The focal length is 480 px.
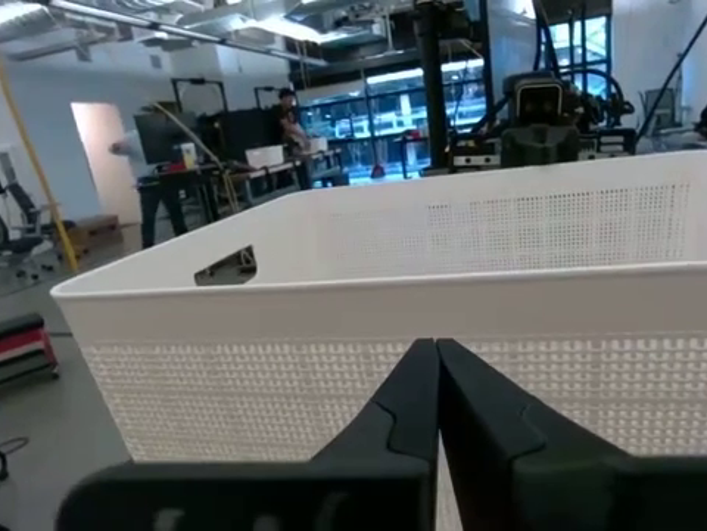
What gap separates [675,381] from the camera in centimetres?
14.8

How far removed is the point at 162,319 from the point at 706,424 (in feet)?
0.67

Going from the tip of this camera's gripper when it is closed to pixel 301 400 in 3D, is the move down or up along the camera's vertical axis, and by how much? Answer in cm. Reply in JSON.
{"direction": "down", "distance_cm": 3.4}

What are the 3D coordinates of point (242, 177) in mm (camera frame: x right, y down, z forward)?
(-897, -711, 3957)

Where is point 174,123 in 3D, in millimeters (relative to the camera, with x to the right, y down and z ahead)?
(-1379, -1100, 3796)

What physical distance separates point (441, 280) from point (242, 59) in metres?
5.91

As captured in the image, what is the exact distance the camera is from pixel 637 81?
14.902ft

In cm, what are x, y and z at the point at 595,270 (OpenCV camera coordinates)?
(7.5, 0.2, 14.3)

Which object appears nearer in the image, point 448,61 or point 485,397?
point 485,397

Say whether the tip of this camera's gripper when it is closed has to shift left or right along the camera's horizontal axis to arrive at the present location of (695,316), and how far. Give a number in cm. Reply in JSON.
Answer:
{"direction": "right", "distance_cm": 8.8}

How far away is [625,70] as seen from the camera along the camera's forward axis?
14.966 ft

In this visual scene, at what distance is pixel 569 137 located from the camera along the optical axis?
44.1cm

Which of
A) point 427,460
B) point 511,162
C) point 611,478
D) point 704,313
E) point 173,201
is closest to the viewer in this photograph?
point 611,478

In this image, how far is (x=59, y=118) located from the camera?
5230 mm

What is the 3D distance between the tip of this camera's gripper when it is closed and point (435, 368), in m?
0.02

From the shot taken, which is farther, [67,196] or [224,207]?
[67,196]

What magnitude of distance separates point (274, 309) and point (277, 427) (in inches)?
2.26

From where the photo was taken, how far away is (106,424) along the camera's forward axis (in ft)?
6.91

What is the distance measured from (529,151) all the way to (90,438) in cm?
216.6

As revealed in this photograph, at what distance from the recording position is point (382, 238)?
456 millimetres

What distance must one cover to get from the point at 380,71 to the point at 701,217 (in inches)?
207.38

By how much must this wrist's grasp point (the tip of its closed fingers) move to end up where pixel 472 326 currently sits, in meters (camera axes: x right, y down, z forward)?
(0.023, 0.001, 0.052)

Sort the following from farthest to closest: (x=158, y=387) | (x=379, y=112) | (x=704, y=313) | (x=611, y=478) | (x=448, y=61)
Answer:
(x=379, y=112), (x=448, y=61), (x=158, y=387), (x=704, y=313), (x=611, y=478)

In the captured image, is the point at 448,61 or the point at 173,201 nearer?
the point at 448,61

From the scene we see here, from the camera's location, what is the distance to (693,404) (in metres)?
0.15

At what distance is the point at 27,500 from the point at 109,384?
1945 millimetres

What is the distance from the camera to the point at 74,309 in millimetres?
216
